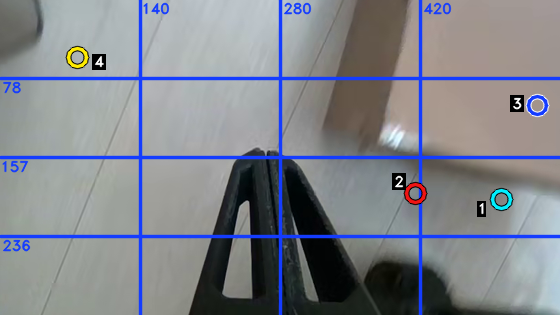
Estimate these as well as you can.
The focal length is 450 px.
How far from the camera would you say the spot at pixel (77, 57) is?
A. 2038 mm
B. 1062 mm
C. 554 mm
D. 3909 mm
C.
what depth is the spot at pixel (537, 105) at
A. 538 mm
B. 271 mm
A.
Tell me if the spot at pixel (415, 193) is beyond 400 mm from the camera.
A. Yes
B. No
A.
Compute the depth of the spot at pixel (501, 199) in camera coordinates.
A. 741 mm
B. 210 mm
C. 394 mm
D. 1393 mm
A.
